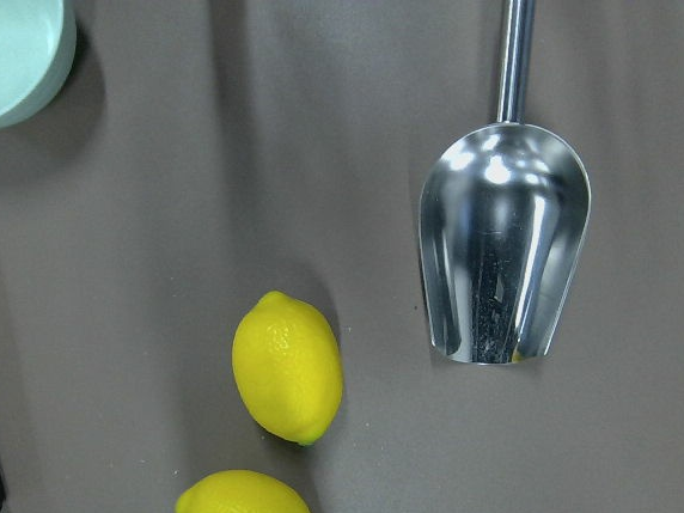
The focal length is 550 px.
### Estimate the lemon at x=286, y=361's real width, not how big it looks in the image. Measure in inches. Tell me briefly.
I'd estimate 2.7 inches.

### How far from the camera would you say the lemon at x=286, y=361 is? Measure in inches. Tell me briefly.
It's 12.2 inches away.

